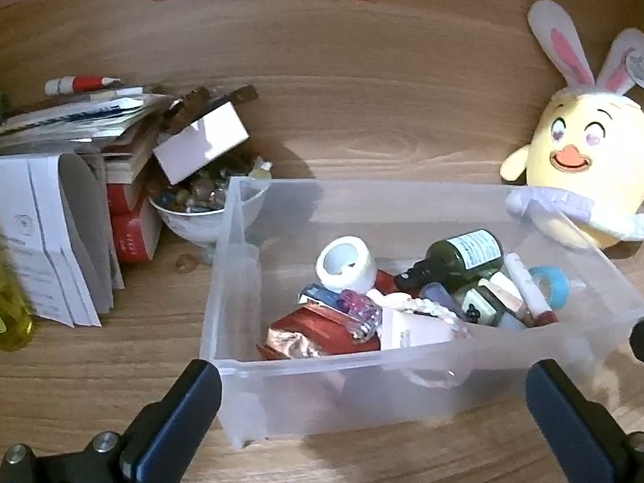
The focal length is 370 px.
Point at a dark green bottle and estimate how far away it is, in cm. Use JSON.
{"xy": [456, 261], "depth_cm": 26.6}
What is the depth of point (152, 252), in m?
0.270
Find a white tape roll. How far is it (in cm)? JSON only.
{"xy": [345, 264], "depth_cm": 25.7}
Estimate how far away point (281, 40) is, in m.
0.287
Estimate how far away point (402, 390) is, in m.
0.169
